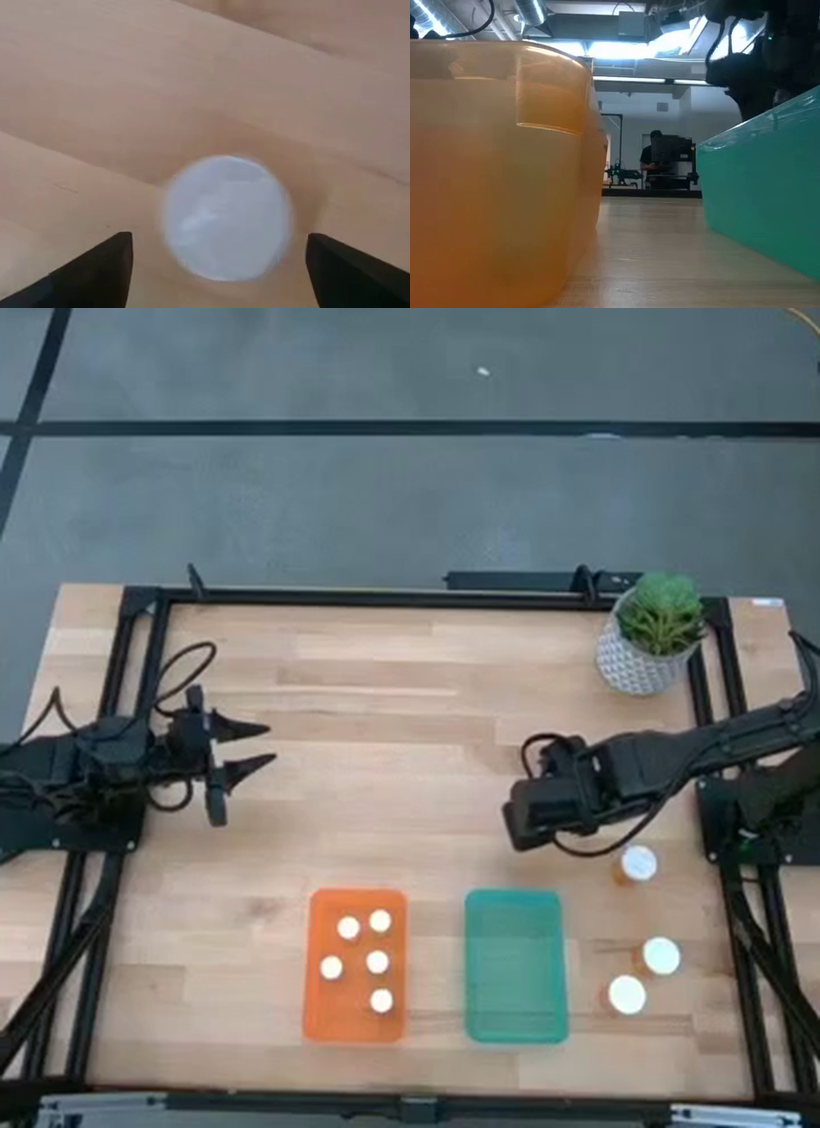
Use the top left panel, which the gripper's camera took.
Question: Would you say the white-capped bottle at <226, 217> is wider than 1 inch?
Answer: yes

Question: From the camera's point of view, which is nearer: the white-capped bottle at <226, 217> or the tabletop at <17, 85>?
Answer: The white-capped bottle is closest.

